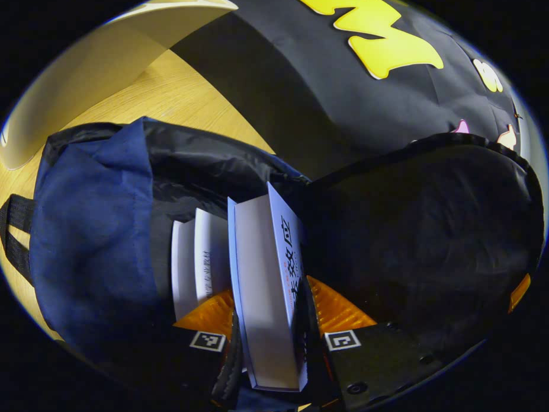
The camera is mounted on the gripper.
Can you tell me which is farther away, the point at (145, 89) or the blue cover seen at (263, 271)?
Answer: The point at (145, 89)
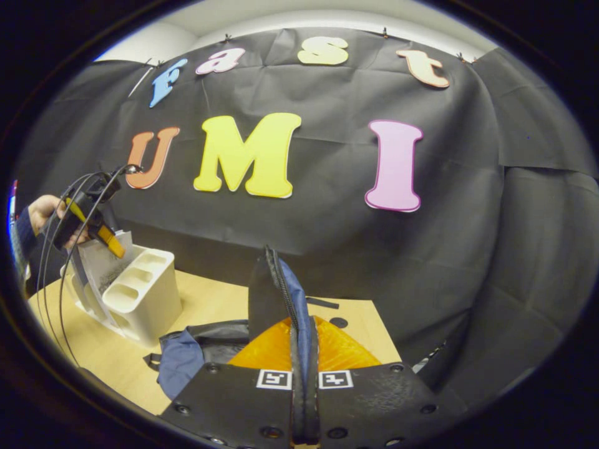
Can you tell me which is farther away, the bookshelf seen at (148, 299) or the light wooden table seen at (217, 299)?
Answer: The light wooden table
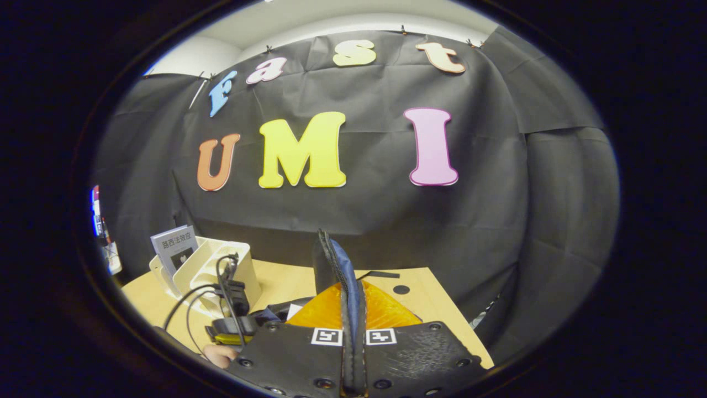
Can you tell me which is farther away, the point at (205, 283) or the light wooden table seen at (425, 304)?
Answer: The light wooden table seen at (425, 304)
